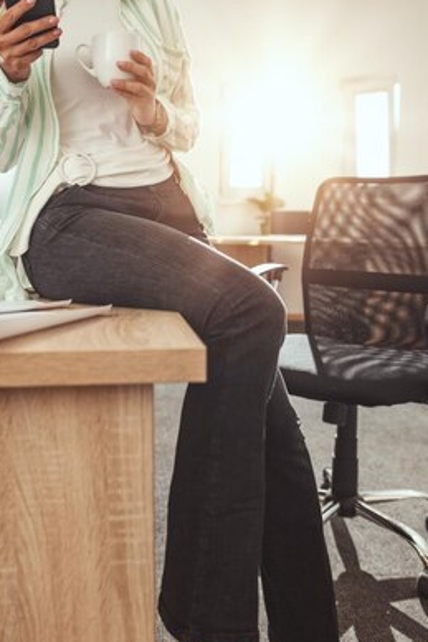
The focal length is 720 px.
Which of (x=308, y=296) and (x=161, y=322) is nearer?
(x=161, y=322)

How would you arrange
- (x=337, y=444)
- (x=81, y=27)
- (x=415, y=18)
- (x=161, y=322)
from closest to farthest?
(x=161, y=322)
(x=81, y=27)
(x=337, y=444)
(x=415, y=18)

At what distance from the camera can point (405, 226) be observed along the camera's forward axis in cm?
206

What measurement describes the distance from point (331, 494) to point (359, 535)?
143 millimetres

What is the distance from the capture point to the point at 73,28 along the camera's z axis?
1.07 meters

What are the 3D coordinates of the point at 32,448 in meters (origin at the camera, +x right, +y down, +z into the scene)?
(-0.16, 0.11, 0.63)

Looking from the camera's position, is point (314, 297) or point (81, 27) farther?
point (314, 297)

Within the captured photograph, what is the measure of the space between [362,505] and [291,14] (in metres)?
4.98

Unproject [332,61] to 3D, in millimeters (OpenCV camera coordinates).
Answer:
(990, -2160, 5890)

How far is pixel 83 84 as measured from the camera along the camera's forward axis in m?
1.03

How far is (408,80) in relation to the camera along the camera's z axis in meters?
5.47

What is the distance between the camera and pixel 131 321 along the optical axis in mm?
748

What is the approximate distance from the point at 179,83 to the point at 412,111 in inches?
186

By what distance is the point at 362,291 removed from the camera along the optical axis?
2112mm

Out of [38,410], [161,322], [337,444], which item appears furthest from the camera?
[337,444]

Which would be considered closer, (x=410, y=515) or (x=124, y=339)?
(x=124, y=339)

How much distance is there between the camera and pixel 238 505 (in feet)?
2.73

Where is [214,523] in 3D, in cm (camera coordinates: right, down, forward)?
(0, 23, 83)

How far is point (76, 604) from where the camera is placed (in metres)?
0.66

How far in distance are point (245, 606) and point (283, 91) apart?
18.7 feet

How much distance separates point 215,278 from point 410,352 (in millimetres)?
1365

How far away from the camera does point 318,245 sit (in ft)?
7.01

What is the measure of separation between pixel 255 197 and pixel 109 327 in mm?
5622
